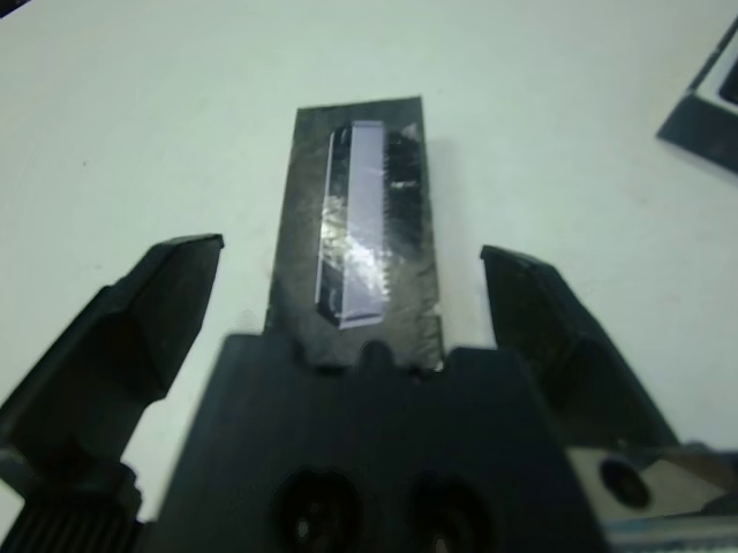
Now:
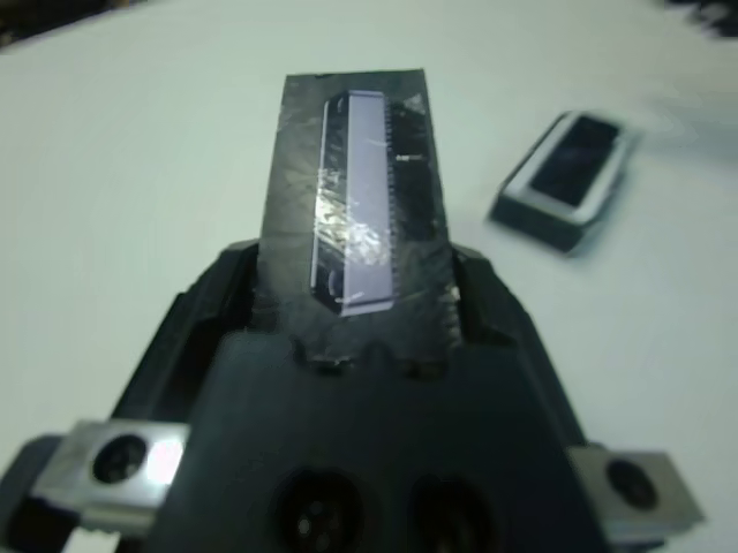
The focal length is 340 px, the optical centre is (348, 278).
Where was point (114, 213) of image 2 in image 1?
[200, 139]
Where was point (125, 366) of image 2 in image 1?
[229, 307]
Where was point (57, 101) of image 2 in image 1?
[127, 16]
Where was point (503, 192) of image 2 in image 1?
[694, 94]
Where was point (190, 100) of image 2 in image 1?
[266, 0]
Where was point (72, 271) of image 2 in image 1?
[165, 204]
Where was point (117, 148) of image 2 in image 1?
[194, 63]
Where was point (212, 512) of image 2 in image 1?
on the gripper
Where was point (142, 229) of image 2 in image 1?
[230, 157]
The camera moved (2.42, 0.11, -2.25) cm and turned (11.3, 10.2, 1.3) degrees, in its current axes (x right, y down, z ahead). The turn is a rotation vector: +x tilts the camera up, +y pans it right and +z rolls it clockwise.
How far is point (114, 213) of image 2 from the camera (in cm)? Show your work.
Same point in image 1: (200, 139)
Lens distortion: small
Without the rotation = (200, 139) rotated by (-11.3, -10.2, -1.3) degrees = (130, 207)
Parallax in x = 130 - 114 = 16 px
Pixels from centre = 130 - 348 = -218 px
Depth = (focal length * move right - pixels from centre * move ahead) / parallax = (340 * 2.42 - (-218) * (-2.25)) / 16 = (822.8 - 490.5) / 16 = 332.3 / 16 = 20.8 cm
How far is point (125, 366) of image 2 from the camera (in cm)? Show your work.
Same point in image 1: (229, 307)
Lens distortion: small
Without the rotation = (229, 307) rotated by (-11.3, -10.2, -1.3) degrees = (151, 386)
Parallax in x = 151 - 125 = 26 px
Pixels from centre = 151 - 348 = -197 px
Depth = (focal length * move right - pixels from centre * move ahead) / parallax = (340 * 2.42 - (-197) * (-2.25)) / 26 = (822.8 - 443.25) / 26 = 379.55 / 26 = 14.6 cm
